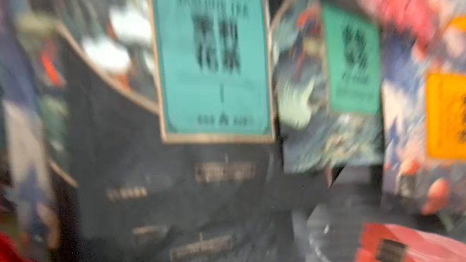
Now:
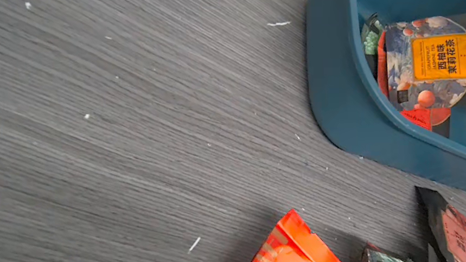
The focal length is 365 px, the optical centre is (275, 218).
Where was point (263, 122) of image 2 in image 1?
out of view
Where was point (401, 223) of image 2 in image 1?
out of view
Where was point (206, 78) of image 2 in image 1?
out of view
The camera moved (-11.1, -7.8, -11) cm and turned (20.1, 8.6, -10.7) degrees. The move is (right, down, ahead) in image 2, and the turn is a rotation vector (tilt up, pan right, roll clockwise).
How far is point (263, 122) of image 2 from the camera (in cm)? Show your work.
Same point in image 1: out of view, so can't triangulate
Depth by eye ≈ 24.5 cm
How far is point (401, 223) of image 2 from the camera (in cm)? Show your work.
Same point in image 1: out of view, so can't triangulate
Depth by eye ≈ 29.8 cm
